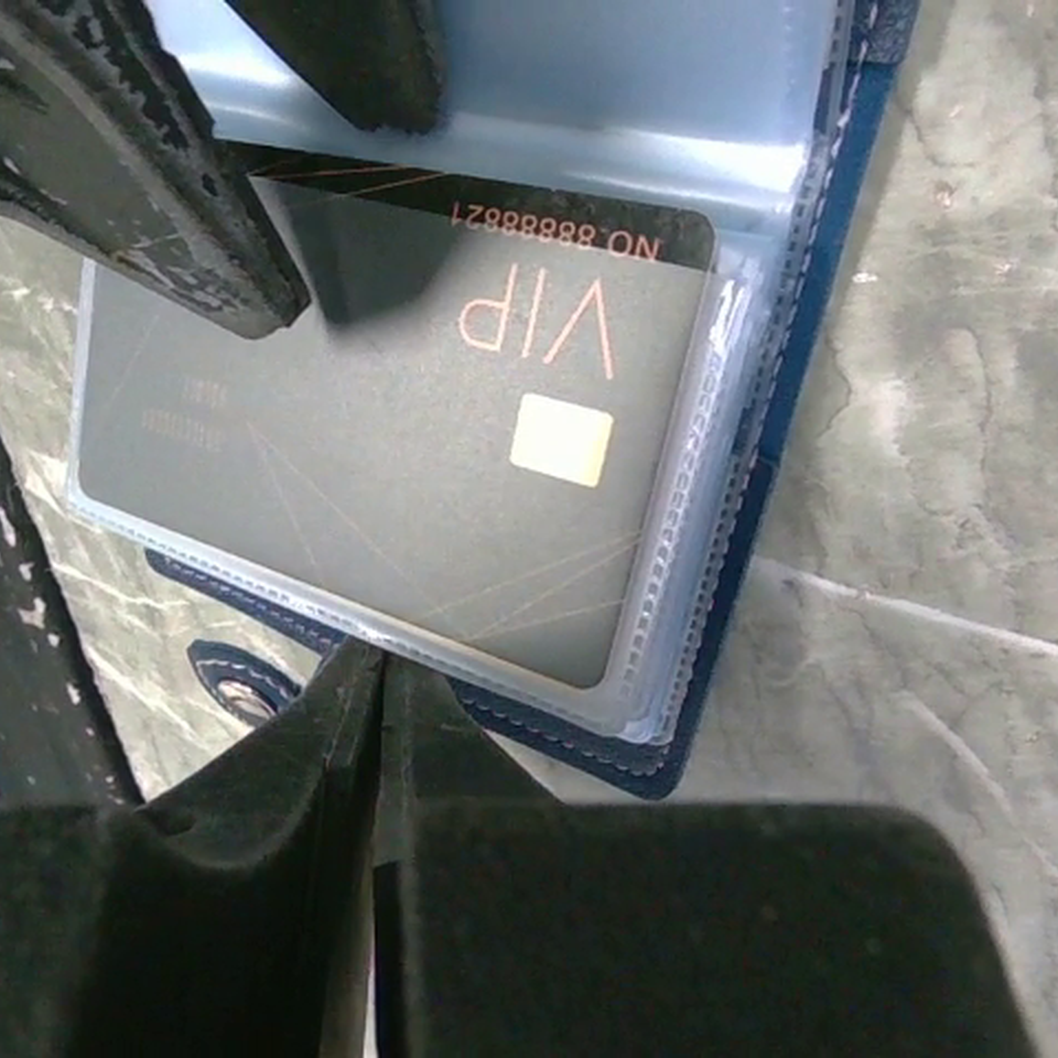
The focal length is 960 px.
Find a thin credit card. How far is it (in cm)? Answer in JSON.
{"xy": [404, 450], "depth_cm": 12.4}
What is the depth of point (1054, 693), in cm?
11.1
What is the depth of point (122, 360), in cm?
14.6
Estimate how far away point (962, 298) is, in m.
0.100
